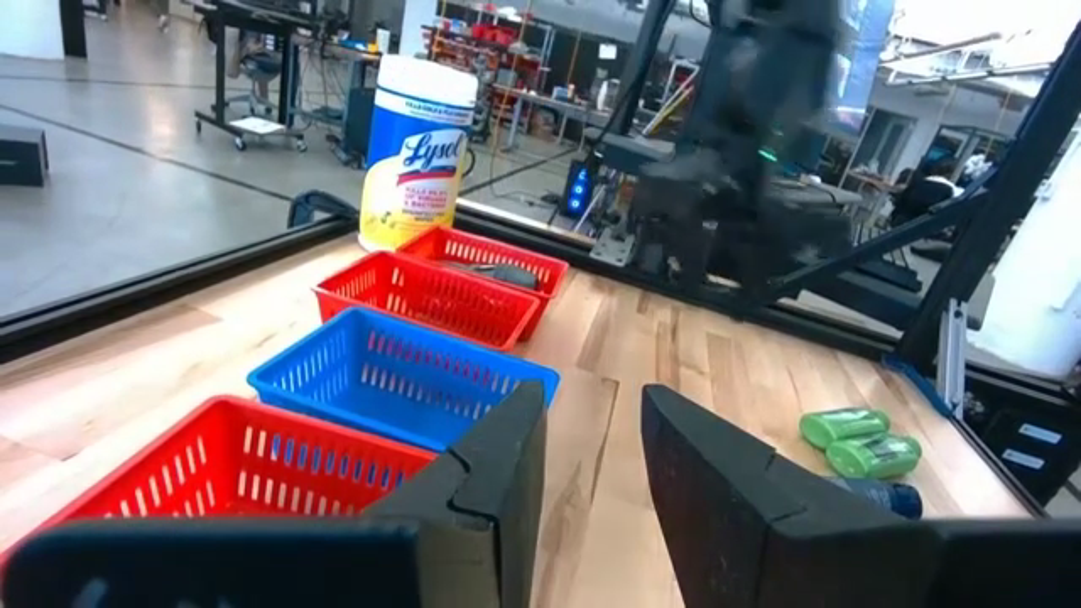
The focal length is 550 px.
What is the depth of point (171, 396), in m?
0.33
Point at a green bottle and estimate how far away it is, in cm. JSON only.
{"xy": [847, 423], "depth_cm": 49.4}
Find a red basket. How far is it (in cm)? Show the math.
Location: (436, 296)
Endpoints: (324, 281), (531, 315)
Span in pixels = √((531 - 324)² + (315 - 281)²) = 210 px
True span ≈ 16.9 cm
Distance = focal length × true span / span in pixels = 550 × 16.9 / 210 = 44.3 cm
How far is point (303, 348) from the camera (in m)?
0.33
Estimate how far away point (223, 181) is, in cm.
292.4
